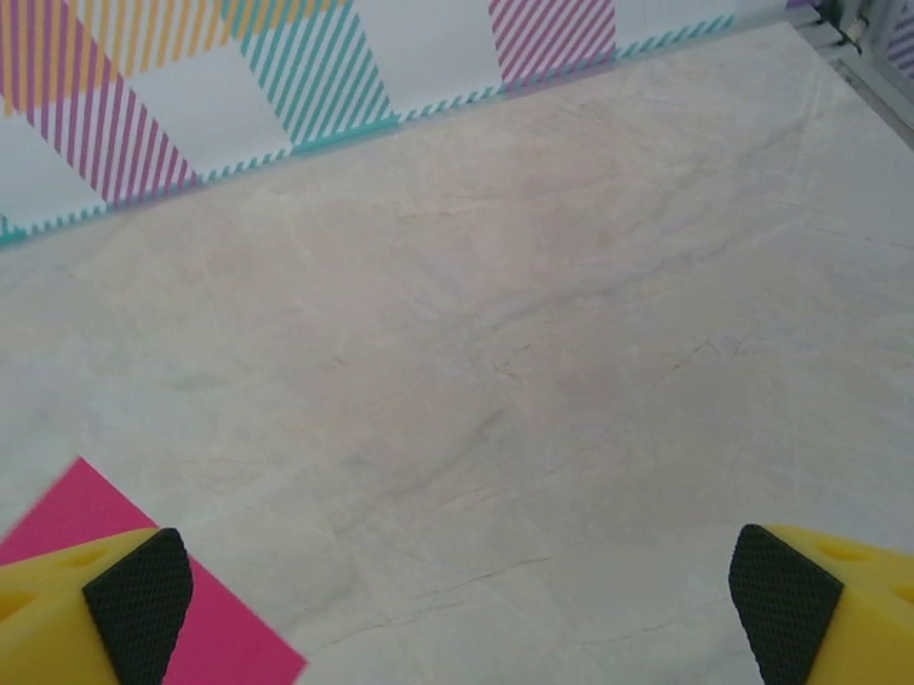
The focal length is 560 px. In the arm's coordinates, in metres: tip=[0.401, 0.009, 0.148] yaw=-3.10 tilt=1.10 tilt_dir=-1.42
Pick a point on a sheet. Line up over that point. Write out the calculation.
Sheet: pixel (236, 644)
Spot straight below the gripper: (544, 662)
Error right in the picture ≈ -0.130 m
Error up in the picture ≈ 0.010 m
Picture right, in the arm's axes = (cos(yaw), sin(yaw)) = (cos(-3.10), sin(-3.10)) = (-0.999, -0.042)
Picture up, in the arm's axes = (-sin(yaw), cos(yaw)) = (0.042, -0.999)
Move = error right × picture right + error up × picture up = -0.130 × (-0.999, -0.042) + 0.010 × (0.042, -0.999) = (0.130, -0.005) m
New position = tip + move = (0.401, 0.009) + (0.130, -0.005) = (0.531, 0.004) m
Distance to move = √(0.130² + (-0.005)²) = 0.130 m
Lined up to begin with (within 0.02 m)? 0.130 ≥ 0.02, so no
